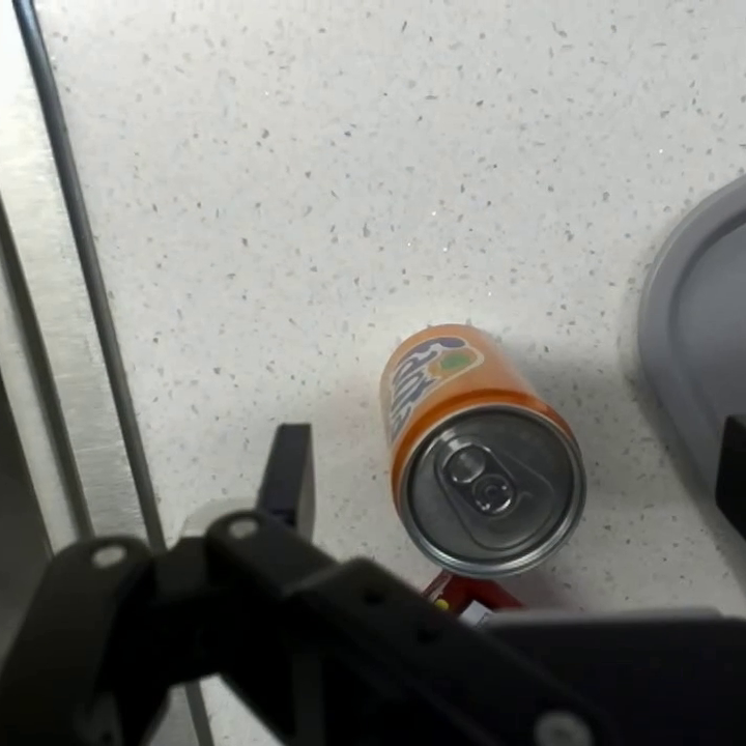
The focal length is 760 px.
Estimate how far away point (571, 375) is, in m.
0.320
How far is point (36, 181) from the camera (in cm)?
29.0
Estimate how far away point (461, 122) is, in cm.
29.2
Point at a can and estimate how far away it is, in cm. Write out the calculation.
Pixel: (485, 452)
Edge pixels: (400, 517), (536, 394)
Size in pixels = sqrt((536 - 400)**2 + (517 - 394)**2) = 183 px
Physical size ~ 5.4 cm
Distance = focal length * physical size / size in pixels = 760 * 5.4 / 183 = 22.4 cm
